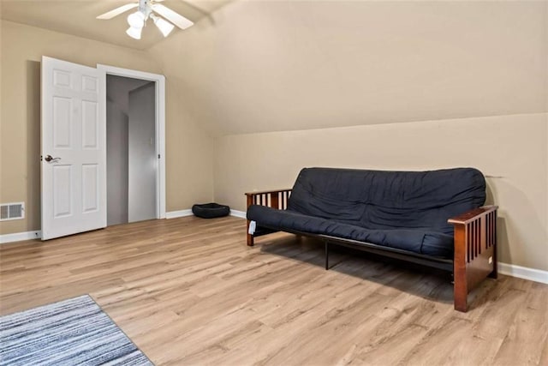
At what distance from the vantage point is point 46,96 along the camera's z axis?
3.64m

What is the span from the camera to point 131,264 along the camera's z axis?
2.93 meters

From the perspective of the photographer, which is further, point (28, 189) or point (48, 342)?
point (28, 189)

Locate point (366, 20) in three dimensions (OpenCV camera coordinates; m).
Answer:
(0.72, -1.26, 2.59)

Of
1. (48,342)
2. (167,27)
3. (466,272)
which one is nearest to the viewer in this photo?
(48,342)

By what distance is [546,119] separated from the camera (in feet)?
7.96

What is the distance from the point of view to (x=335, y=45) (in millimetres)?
2934

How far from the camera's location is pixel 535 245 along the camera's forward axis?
8.27 ft

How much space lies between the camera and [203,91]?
4.66 meters

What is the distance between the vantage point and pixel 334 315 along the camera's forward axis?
2.00 meters

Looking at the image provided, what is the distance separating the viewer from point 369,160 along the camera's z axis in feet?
11.6

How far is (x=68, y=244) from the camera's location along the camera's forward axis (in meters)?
3.54

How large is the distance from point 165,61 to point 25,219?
103 inches

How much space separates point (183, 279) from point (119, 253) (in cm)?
107

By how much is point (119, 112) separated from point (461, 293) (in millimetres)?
5503

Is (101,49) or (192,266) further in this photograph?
(101,49)

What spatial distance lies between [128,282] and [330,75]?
2539 millimetres

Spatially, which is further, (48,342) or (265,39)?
(265,39)

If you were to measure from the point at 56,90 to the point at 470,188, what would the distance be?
4.23m

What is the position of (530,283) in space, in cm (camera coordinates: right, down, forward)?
(190, 74, 247)

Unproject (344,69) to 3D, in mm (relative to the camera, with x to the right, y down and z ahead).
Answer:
(656, -1049, 3098)

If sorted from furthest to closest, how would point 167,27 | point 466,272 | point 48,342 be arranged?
1. point 167,27
2. point 466,272
3. point 48,342

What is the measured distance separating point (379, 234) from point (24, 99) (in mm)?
4000
